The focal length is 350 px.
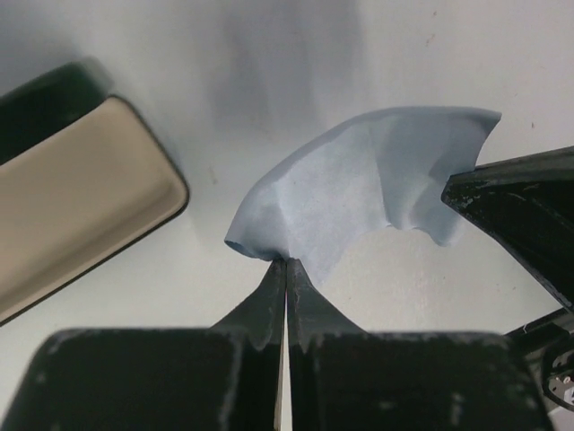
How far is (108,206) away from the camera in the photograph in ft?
0.623

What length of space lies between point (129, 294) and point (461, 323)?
284mm

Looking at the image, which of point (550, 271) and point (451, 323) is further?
point (451, 323)

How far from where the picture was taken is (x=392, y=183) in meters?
0.164

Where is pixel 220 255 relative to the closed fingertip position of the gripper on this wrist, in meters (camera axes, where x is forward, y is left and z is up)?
(0.072, 0.042, -0.006)

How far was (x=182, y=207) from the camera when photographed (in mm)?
203

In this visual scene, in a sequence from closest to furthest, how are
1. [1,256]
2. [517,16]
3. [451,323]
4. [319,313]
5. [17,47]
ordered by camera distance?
[319,313] → [17,47] → [1,256] → [517,16] → [451,323]

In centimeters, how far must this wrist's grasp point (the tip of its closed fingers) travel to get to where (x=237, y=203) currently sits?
7.7

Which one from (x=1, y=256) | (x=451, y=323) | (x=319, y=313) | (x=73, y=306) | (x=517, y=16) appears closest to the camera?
(x=319, y=313)

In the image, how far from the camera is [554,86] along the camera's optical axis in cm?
26.1

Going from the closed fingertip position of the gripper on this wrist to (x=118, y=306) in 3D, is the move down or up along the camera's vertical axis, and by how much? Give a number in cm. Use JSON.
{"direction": "down", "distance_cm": 3.6}

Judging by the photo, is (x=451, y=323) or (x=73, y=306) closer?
(x=73, y=306)

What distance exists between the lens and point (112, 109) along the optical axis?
175 millimetres

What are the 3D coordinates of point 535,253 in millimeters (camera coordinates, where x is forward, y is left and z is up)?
(126, -90, -13)

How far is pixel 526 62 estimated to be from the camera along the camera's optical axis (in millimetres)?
245

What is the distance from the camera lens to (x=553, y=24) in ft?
0.794

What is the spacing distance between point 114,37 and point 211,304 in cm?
16.1

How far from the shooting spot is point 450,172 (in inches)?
6.00

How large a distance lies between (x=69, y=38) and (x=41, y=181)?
71 mm

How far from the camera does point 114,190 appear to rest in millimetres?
188

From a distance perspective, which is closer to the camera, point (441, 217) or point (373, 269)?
point (441, 217)

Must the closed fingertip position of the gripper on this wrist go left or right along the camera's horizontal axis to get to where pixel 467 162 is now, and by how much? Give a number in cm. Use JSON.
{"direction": "right", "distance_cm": 7.6}

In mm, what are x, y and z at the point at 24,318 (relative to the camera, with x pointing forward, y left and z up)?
(197, 151, -57)

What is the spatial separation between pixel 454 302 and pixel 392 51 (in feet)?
0.711

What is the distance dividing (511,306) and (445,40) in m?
0.260

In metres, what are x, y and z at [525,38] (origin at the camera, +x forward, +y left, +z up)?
(0.238, -0.161, 0.124)

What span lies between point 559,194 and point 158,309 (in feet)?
0.696
